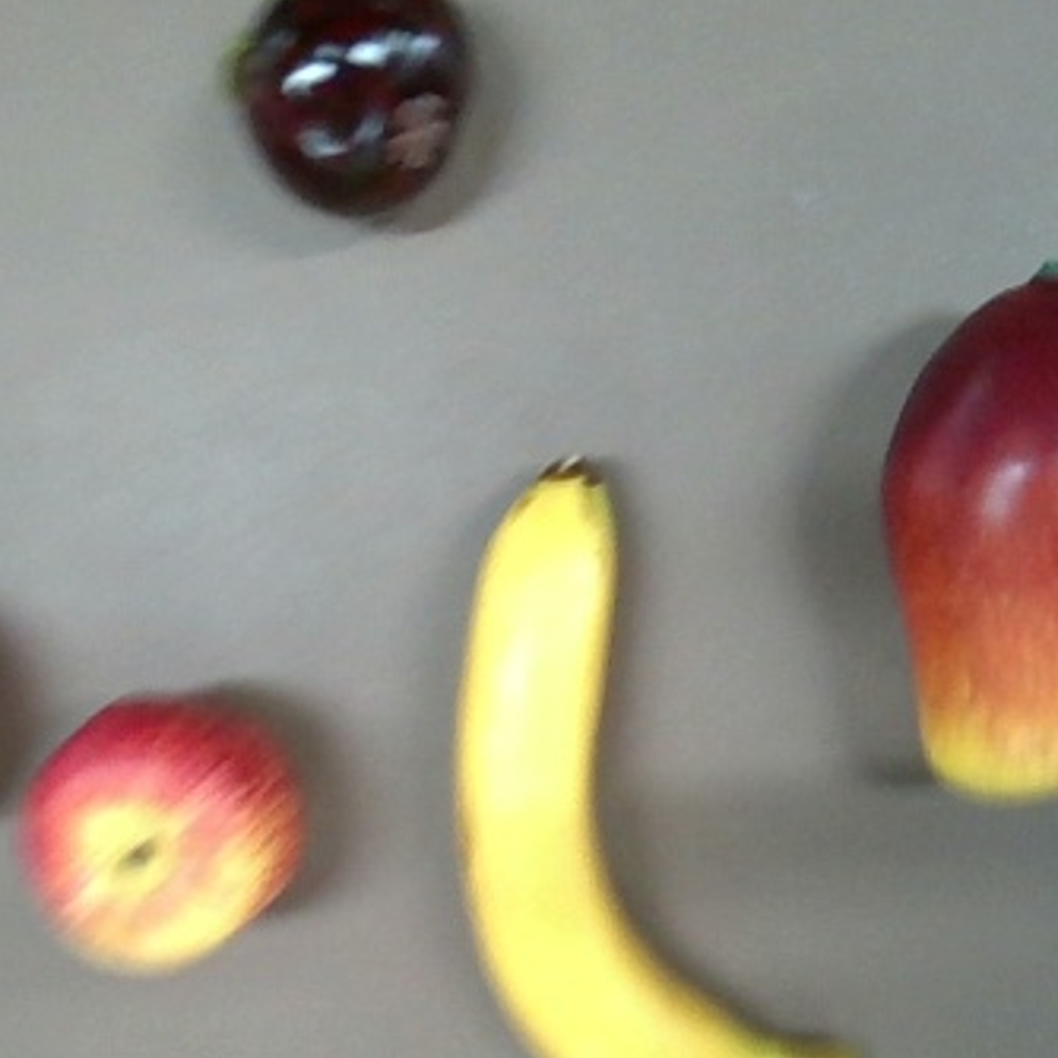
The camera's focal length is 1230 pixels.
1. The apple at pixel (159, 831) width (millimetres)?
Edge to edge, the apple at pixel (159, 831) spans 76 millimetres.
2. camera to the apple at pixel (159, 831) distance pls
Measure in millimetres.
The apple at pixel (159, 831) has a depth from the camera of 316 millimetres.
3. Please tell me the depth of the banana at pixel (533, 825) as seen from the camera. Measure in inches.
Relative to the camera, the banana at pixel (533, 825) sits at a depth of 12.8 inches.
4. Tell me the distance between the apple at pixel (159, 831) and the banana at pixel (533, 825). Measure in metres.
The Euclidean distance from the apple at pixel (159, 831) to the banana at pixel (533, 825) measures 0.097 metres.
